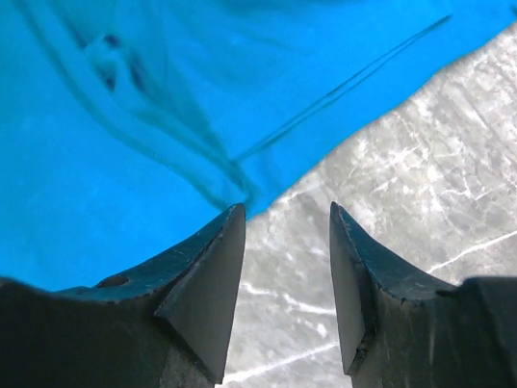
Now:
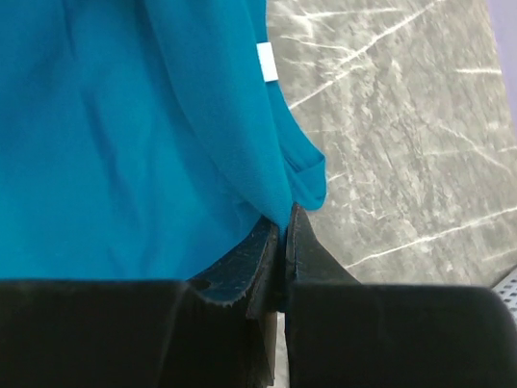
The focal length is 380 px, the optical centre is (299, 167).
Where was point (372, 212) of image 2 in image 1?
[465, 191]
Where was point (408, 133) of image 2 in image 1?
[506, 74]
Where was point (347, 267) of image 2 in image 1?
[438, 265]
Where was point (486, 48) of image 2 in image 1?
out of view
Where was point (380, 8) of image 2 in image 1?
out of view
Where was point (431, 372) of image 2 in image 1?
on the gripper
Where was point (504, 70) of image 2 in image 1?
out of view
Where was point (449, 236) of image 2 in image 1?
out of view
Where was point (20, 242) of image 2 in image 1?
hidden
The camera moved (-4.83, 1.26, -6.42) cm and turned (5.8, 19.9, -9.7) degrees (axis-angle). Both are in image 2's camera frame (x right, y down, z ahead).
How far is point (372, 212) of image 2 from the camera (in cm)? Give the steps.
Same point in image 1: (465, 191)
Lens distortion: small
Without the rotation = (465, 191) rotated by (-5.8, -19.9, 9.7) degrees = (316, 242)
Disparity in x = 316 - 372 = -56 px
Pixels from centre = 316 - 299 = 17 px
Depth = (focal length * move right - pixels from centre * move ahead) / disparity = (380 * (-4.83) - 17 * (-6.42)) / (-56) = (-1835.4 - (-109.14)) / (-56) = -1726.26 / (-56) = 30.8 cm
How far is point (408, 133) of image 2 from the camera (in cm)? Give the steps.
Same point in image 1: (506, 74)
Lens distortion: small
Without the rotation = (506, 74) rotated by (-5.8, -19.9, 9.7) degrees = (363, 143)
Disparity in x = 363 - 408 = -45 px
Pixels from centre = 363 - 299 = 64 px
Depth = (focal length * move right - pixels from centre * move ahead) / disparity = (380 * (-4.83) - 64 * (-6.42)) / (-45) = (-1835.4 - (-410.88)) / (-45) = -1424.52 / (-45) = 31.7 cm
